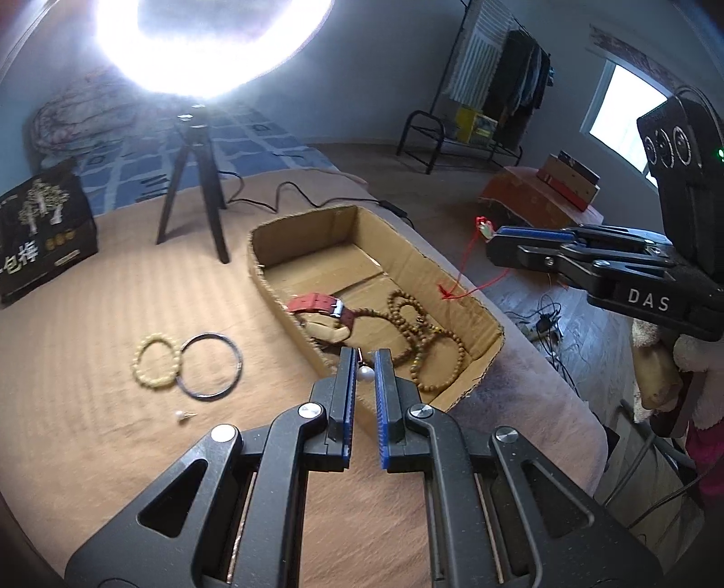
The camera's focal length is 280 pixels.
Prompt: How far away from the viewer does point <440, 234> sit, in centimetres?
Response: Approximately 117.7 cm

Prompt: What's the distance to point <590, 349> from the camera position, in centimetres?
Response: Approximately 89.6 cm

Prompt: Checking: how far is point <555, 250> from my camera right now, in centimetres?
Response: Approximately 11.7 cm

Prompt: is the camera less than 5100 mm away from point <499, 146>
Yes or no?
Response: Yes

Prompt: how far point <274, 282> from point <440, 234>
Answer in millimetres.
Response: Approximately 994 mm

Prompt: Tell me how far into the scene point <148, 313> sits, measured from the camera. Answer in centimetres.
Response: Approximately 24.5 cm

